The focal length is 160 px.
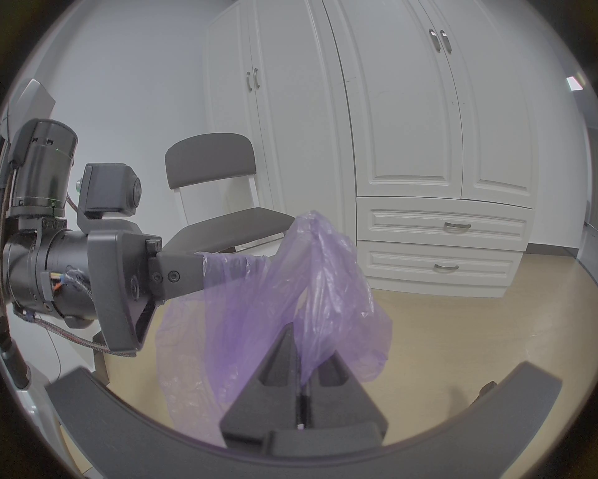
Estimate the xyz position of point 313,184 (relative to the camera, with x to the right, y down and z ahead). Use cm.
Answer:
(6.1, -23.2, 65.7)

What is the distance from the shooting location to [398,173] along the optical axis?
1.622 ft

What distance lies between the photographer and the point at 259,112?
61.1 centimetres

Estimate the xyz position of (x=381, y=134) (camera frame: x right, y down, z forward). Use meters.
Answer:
(0.287, -0.367, 0.465)

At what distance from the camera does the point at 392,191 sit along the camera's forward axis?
1.726 feet

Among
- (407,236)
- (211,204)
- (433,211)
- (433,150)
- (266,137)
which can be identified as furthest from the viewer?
(211,204)

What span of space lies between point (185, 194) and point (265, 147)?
0.652 metres

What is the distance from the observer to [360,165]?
0.542 m

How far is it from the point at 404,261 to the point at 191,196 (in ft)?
4.220

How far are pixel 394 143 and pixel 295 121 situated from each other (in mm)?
392

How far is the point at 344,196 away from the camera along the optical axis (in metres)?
0.618

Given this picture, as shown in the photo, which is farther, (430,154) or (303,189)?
(303,189)

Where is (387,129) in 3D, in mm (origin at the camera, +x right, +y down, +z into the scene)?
(307, -382, 446)

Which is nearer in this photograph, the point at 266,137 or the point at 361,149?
the point at 361,149

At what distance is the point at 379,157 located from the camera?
1.645ft

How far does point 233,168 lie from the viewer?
0.635 m

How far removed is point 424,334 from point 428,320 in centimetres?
8.0

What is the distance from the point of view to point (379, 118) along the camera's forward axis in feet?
1.452

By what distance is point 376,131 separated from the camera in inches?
18.41

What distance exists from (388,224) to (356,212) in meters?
0.136

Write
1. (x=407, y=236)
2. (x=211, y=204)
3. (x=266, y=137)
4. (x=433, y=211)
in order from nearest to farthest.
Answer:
(x=433, y=211) → (x=407, y=236) → (x=266, y=137) → (x=211, y=204)

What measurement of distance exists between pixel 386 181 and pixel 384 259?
321mm

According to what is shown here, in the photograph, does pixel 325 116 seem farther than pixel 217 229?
Yes
